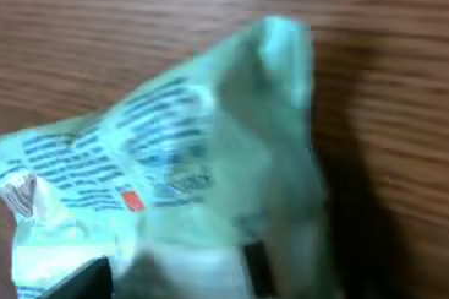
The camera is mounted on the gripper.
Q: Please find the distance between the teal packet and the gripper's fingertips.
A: approx. 1.3 inches
